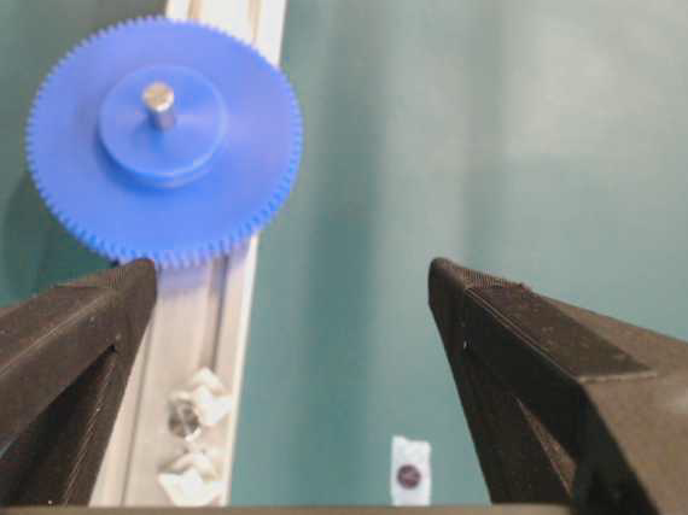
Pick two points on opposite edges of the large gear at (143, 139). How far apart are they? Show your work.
Physical span ≈ 12.4 cm
Edge pixels: (28, 120), (297, 165)
Span in pixels = √((297 - 28)² + (165 - 120)²) = 273 px
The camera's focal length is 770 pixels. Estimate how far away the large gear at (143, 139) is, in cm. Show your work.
Depth = focal length · physical span / span in pixels = 770 · 12.4 / 273 = 35.0 cm
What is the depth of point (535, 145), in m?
0.428
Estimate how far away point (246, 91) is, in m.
0.355
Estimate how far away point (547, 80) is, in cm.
43.9
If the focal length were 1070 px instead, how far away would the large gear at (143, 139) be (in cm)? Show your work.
Depth = focal length · physical span / span in pixels = 1070 · 12.4 / 273 = 48.6 cm
